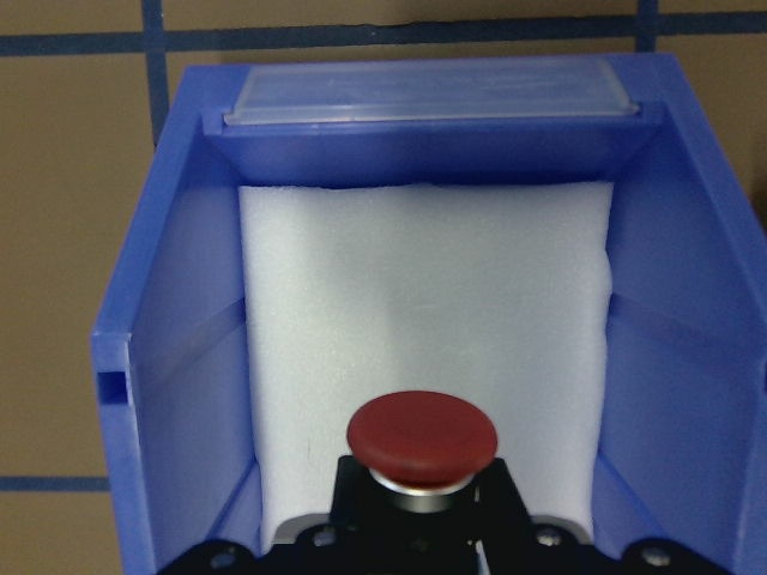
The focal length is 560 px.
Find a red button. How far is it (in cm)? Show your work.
Location: (422, 437)
Opposite edges: (346, 440), (497, 440)
Size in the image = 497 − 346 = 151 px
True size ≈ 3.8 cm
Depth = focal length × true size ÷ size in the image = 560 × 3.8 ÷ 151 = 14.1 cm
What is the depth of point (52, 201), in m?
0.288
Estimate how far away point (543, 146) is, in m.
0.226
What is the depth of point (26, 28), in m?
0.273
